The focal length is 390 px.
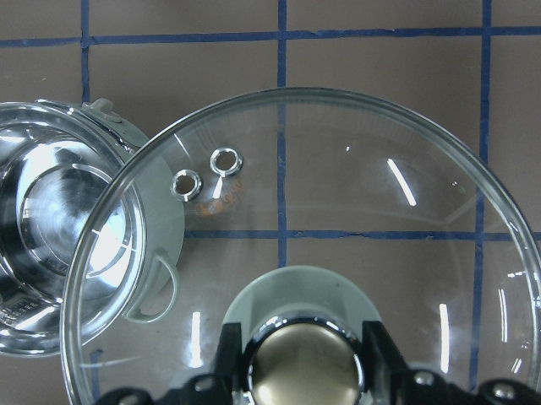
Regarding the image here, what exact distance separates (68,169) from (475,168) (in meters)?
0.418

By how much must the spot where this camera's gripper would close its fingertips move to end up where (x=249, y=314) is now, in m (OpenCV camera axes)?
(-0.021, -0.014, -0.002)

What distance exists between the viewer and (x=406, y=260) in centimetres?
47.0

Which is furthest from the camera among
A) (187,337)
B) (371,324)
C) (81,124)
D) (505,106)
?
(505,106)

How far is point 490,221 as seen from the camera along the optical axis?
0.461 meters

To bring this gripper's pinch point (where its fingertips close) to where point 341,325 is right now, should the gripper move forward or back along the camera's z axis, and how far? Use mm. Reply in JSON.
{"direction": "back", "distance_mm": 19}

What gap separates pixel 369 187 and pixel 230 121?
0.898 ft

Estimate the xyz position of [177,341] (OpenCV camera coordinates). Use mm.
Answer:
(-102, 148, 407)

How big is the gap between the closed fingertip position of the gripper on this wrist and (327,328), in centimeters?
2.7

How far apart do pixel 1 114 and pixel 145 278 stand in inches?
8.07

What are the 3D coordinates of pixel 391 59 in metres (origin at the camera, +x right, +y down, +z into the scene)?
(0.136, -0.164, 0.456)

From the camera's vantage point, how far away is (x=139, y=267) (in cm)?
36.5

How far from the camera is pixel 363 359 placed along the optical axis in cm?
14.6

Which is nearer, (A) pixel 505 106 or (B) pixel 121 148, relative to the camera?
(B) pixel 121 148

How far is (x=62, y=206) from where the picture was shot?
0.457 meters

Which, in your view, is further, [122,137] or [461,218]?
[461,218]

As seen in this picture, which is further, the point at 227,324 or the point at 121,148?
the point at 121,148

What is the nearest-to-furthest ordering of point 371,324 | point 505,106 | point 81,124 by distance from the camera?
point 371,324, point 81,124, point 505,106

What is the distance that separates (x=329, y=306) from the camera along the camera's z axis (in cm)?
15.3

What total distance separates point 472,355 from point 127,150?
45.7 cm

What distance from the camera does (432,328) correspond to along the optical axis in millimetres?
473

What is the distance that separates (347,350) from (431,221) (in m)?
0.366

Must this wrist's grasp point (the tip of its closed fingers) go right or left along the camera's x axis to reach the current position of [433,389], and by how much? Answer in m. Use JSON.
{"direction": "right", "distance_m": 0.032}

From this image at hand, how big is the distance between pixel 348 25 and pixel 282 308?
0.400 metres

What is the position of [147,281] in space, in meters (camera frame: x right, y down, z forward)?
(-0.128, 0.082, 0.390)

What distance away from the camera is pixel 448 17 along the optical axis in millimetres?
448

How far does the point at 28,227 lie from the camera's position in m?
0.456
